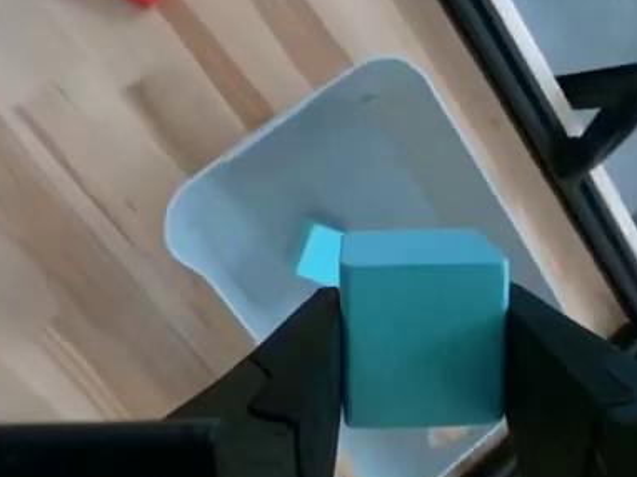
Does the light teal block seen at x=422, y=276 fit in 50 millimeters of space side to side?
yes
What's the overall length of the light teal block seen at x=422, y=276?
about 38 millimeters
